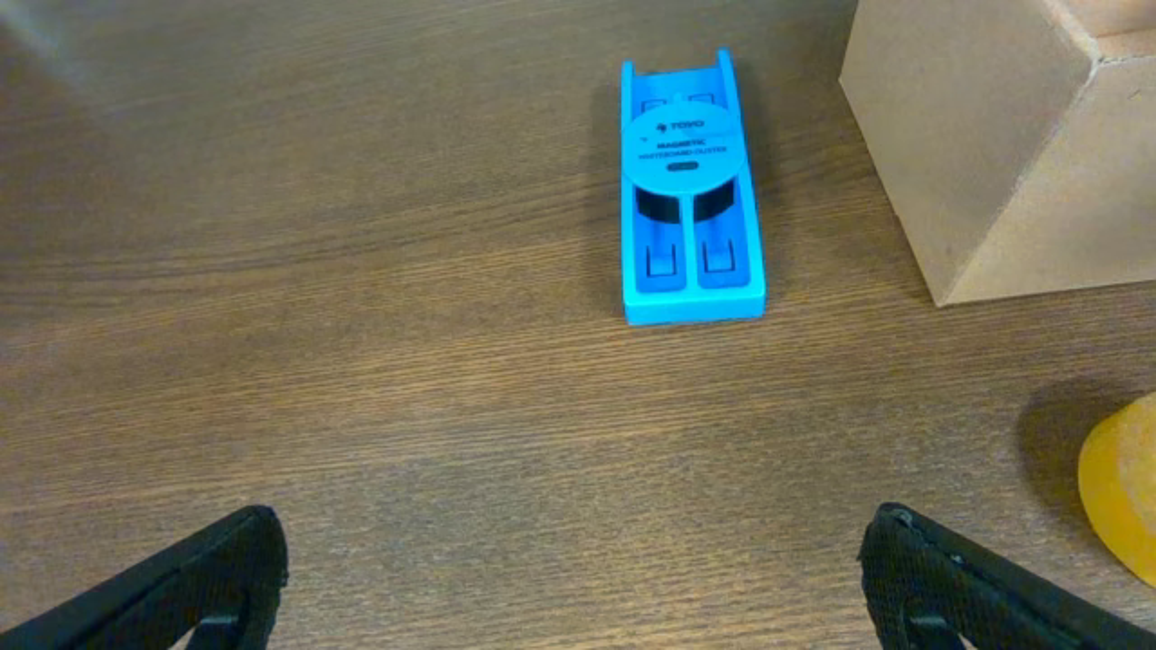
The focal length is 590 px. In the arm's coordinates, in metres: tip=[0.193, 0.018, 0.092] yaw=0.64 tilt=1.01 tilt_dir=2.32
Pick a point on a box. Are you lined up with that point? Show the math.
Box: at (1001, 87)
Going straight down, the gripper lands at: (634, 604)
Error right in the image ≈ 0.117 m
Error up in the image ≈ 0.124 m
Image right, in the arm's axes = (cos(yaw), sin(yaw)) = (cos(0.64), sin(0.64)) = (0.802, 0.597)
Image up, in the arm's axes = (-sin(yaw), cos(yaw)) = (-0.597, 0.802)
Move = error right × image right + error up × image up = 0.117 × (0.802, 0.597) + 0.124 × (-0.597, 0.802) = (0.020, 0.169) m
Goal = tip + move = (0.193, 0.018) + (0.020, 0.169) = (0.213, 0.187) m
Length of the move = √(0.020² + 0.169²) = 0.170 m
Lined up (within 0.02 m)? 0.170 ≥ 0.02, so no
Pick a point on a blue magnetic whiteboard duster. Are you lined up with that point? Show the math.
Blue magnetic whiteboard duster: at (692, 242)
Going straight down, the gripper lands at: (634, 604)
Error right in the image ≈ 0.029 m
Error up in the image ≈ 0.123 m
Image right, in the arm's axes = (cos(yaw), sin(yaw)) = (cos(0.64), sin(0.64)) = (0.802, 0.597)
Image up, in the arm's axes = (-sin(yaw), cos(yaw)) = (-0.597, 0.802)
Move = error right × image right + error up × image up = 0.029 × (0.802, 0.597) + 0.123 × (-0.597, 0.802) = (-0.050, 0.116) m
Goal = tip + move = (0.193, 0.018) + (-0.050, 0.116) = (0.143, 0.134) m
Length of the move = √((-0.050)² + 0.116²) = 0.126 m
Lined up (within 0.02 m)? 0.126 ≥ 0.02, so no
